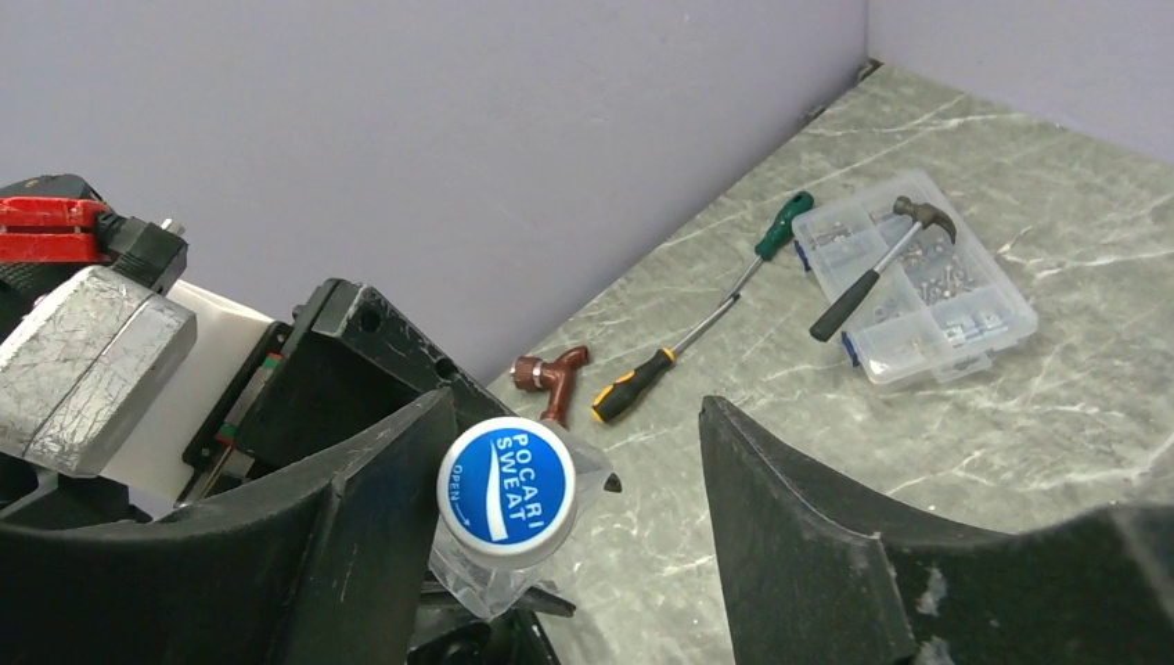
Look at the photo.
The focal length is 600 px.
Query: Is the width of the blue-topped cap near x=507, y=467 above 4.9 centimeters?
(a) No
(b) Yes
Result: a
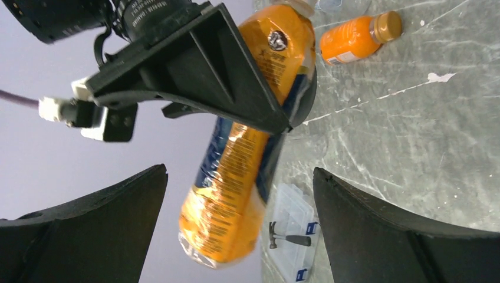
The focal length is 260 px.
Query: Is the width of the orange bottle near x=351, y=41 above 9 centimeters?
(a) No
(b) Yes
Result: a
